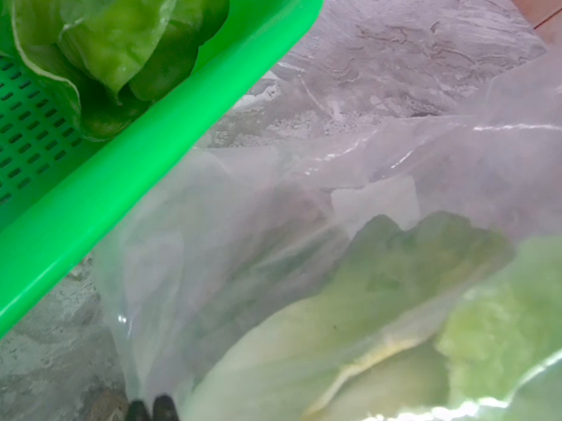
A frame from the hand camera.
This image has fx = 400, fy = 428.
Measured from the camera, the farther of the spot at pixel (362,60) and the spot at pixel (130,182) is the spot at pixel (362,60).
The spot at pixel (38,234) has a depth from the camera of 8 cm.
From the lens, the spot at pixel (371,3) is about 40 cm away.
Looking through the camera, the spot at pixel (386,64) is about 37 cm away.
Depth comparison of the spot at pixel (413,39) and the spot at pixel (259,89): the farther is the spot at pixel (413,39).
